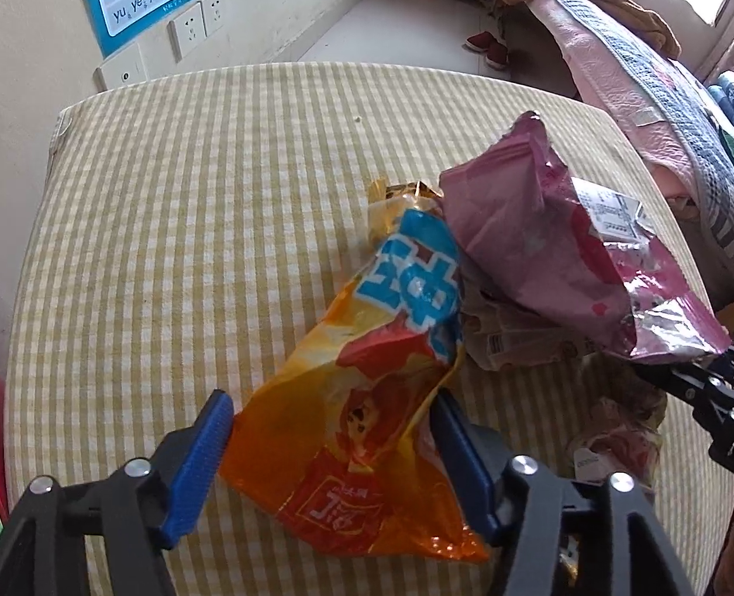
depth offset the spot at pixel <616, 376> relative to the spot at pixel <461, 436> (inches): 3.4
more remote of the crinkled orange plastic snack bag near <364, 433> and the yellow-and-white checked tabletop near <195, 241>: yellow-and-white checked tabletop
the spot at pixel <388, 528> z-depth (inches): 3.9
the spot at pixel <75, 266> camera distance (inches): 5.8
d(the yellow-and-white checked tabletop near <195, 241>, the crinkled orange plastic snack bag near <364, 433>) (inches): 5.0
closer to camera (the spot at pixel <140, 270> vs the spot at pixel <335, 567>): spot at pixel <335, 567>
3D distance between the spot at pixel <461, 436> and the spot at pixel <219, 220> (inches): 6.0
